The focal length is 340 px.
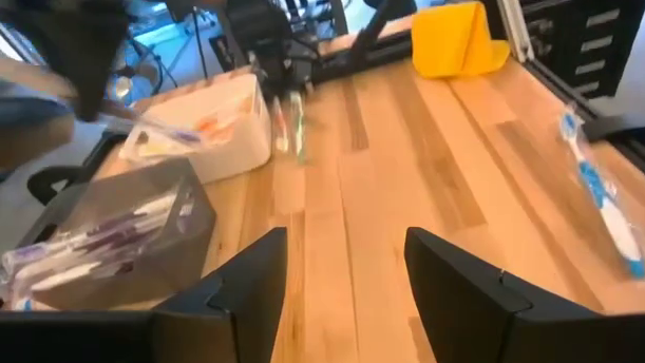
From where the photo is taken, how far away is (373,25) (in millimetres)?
555

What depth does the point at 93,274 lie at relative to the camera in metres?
0.325

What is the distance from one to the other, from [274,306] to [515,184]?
0.323 meters

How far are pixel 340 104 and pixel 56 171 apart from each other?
1.632 ft

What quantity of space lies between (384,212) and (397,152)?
96mm

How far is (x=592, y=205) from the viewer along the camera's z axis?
0.971 ft

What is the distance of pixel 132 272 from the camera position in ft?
1.090

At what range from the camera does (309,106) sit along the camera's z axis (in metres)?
0.567

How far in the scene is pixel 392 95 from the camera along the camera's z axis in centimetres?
51.7

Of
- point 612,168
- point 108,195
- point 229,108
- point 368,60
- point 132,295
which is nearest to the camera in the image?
point 612,168

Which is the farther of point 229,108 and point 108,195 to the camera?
point 229,108

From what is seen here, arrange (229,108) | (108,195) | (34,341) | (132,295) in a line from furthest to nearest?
(229,108), (108,195), (132,295), (34,341)

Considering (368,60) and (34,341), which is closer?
(34,341)

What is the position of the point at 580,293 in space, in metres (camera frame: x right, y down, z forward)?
(0.190, 0.083, 0.250)

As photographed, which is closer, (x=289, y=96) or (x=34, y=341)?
(x=34, y=341)

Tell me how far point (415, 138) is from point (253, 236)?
230 millimetres

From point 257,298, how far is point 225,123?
45.4cm

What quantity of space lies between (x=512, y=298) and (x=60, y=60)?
260 millimetres

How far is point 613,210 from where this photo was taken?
27.8cm

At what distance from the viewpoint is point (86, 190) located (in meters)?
0.426

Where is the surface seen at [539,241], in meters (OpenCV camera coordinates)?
(0.183, 0.050, 0.287)

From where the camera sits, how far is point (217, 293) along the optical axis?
0.206ft

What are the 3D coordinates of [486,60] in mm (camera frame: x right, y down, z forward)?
(233, -172, 485)
